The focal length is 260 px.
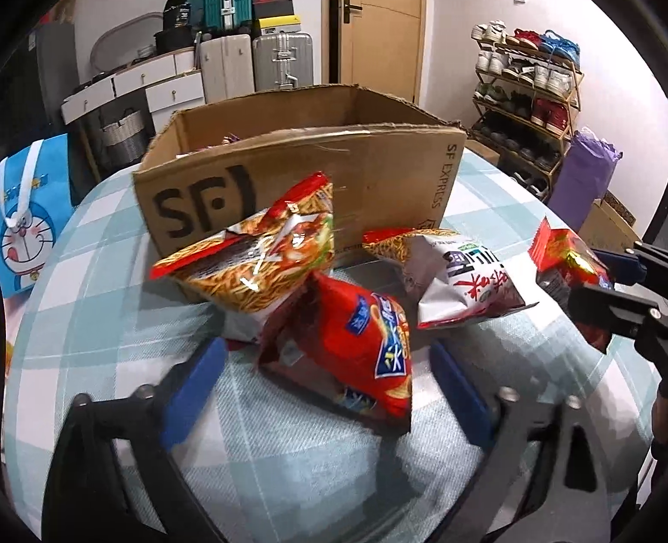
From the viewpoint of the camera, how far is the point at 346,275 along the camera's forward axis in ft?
0.761

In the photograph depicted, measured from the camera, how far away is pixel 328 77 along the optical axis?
2.022 meters

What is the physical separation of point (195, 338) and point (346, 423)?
0.127 meters

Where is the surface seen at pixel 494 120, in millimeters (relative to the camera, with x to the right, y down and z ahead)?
(1444, -1330, 1755)

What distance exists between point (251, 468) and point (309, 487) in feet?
0.120

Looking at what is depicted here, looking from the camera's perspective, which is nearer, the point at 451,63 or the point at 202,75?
the point at 202,75

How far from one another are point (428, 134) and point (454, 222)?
151 millimetres

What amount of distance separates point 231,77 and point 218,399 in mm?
2026

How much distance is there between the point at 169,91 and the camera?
4.154ft

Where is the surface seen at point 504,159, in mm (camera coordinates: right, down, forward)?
(1451, -926, 1746)

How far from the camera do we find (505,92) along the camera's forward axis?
151.5 cm

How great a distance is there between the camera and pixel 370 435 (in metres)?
0.141

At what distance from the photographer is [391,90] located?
7.344 ft

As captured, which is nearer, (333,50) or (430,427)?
(430,427)

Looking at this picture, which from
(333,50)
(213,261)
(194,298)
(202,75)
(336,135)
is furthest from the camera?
(333,50)

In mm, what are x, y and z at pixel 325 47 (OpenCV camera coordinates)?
(-57, -2064, 1786)

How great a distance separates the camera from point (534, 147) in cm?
149.9

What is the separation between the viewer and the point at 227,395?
0.503 ft

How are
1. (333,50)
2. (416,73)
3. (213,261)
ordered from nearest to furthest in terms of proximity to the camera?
1. (213,261)
2. (333,50)
3. (416,73)

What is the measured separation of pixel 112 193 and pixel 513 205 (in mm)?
707

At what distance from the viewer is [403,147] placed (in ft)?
0.564

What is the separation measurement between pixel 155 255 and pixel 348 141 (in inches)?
9.01

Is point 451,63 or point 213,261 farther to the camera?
point 451,63
